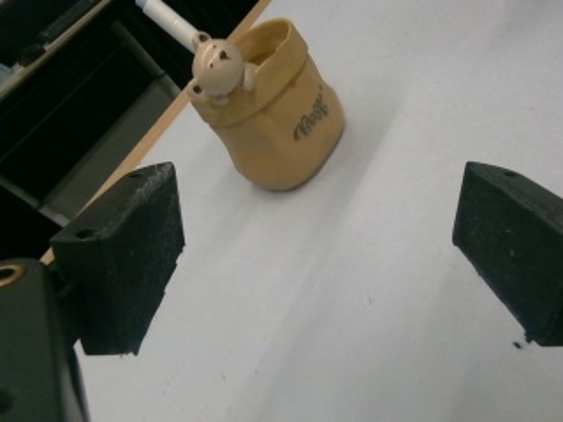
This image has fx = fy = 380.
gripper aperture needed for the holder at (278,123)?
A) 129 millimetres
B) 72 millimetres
B
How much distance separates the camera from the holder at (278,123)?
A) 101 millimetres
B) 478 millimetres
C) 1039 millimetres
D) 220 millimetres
D
